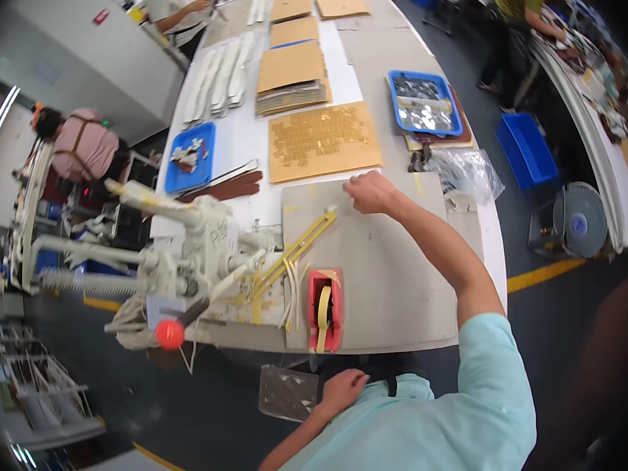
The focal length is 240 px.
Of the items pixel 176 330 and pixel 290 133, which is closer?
pixel 176 330

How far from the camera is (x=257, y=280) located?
632 millimetres

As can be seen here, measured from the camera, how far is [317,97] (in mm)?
743

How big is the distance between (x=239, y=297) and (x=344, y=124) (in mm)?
629

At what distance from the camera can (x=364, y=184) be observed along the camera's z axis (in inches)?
19.98

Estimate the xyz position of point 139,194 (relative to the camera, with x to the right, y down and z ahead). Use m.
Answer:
(-0.234, -0.054, 0.259)

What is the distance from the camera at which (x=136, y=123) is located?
1283 mm

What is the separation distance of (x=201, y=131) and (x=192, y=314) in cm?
78.6

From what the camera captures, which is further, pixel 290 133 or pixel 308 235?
pixel 290 133

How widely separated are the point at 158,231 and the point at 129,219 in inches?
44.43

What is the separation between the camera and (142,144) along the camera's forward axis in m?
1.528

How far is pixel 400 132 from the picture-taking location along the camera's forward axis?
0.682m

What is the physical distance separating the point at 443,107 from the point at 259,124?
648 mm

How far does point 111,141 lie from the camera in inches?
37.14

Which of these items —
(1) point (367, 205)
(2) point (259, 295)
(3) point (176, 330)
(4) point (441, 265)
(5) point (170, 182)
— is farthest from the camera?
(5) point (170, 182)

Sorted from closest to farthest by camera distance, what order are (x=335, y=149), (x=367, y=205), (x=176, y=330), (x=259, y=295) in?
(x=176, y=330), (x=367, y=205), (x=259, y=295), (x=335, y=149)

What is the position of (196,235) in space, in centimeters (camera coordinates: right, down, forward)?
(-21.6, 0.0, 40.7)

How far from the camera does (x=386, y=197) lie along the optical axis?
47.7 centimetres

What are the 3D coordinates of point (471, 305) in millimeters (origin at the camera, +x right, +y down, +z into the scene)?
(227, 100, 281)

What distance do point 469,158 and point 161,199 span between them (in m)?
0.769

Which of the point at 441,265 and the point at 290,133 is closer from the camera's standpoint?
the point at 441,265

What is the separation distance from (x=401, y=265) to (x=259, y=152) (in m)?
0.569

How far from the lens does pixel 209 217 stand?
41.6 centimetres
